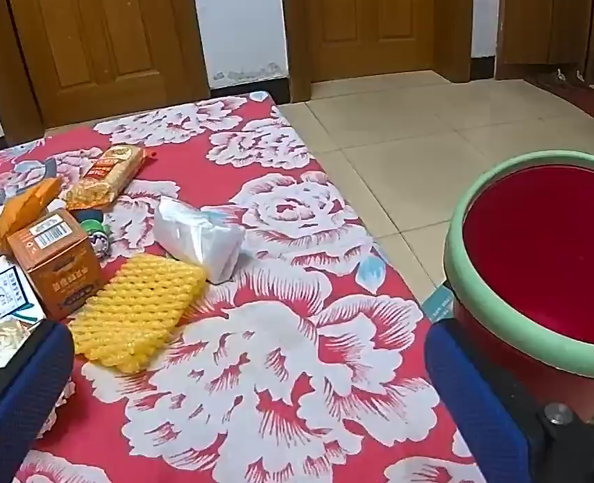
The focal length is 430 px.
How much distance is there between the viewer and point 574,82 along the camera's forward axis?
198.5 cm

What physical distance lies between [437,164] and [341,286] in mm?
1283

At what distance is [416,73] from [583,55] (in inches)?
46.19

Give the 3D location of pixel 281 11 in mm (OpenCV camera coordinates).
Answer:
(-46, -956, 1599)

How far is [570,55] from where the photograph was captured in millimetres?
2020

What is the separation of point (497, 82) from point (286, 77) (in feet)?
3.86

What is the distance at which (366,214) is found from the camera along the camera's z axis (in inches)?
48.05

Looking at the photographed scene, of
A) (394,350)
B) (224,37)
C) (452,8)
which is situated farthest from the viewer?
(452,8)

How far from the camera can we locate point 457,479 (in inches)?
6.20

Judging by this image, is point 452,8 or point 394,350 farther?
point 452,8

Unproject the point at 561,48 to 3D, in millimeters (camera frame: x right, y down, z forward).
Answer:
(1605, -1070, 1982)

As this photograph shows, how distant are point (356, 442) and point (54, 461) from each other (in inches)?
5.76

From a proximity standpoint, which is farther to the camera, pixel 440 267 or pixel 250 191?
pixel 440 267

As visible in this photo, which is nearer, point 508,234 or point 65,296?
point 65,296

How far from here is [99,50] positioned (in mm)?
1691

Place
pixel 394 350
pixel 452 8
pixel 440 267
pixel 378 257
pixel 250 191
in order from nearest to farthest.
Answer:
pixel 394 350 → pixel 378 257 → pixel 250 191 → pixel 440 267 → pixel 452 8

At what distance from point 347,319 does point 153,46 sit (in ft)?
6.23

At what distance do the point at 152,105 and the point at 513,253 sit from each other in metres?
1.87

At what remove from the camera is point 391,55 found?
2057 millimetres

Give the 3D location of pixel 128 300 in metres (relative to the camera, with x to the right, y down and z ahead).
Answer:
(-0.098, 0.036, 0.235)

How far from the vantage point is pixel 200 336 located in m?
0.23

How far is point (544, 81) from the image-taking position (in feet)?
6.59

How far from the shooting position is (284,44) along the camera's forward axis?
5.577 ft
